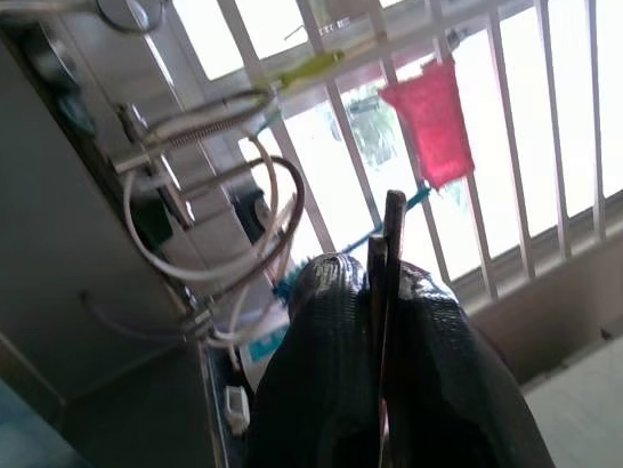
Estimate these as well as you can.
Operator: Tell me the distance from the camera to point (212, 265).
1) 73.0 cm
2) 40.6 cm
3) 131.4 cm
Robot: 1)
Operator: How far do you reckon point (332, 275) is from point (377, 111)?
1) 199.1 cm
2) 69.8 cm
3) 117.8 cm
Robot: 2)
Operator: Which is nearer to the camera, would you say: point (377, 111) or point (126, 159)?
1) point (126, 159)
2) point (377, 111)
Robot: 1)
Operator: What's the spatial distance between point (219, 338) and point (126, 159)?
1) 17.3 cm
2) 27.4 cm
Robot: 2)
Operator: what's the gap in depth from point (219, 338) to point (487, 215)
1) 15.9 cm
2) 29.6 cm
Robot: 2)
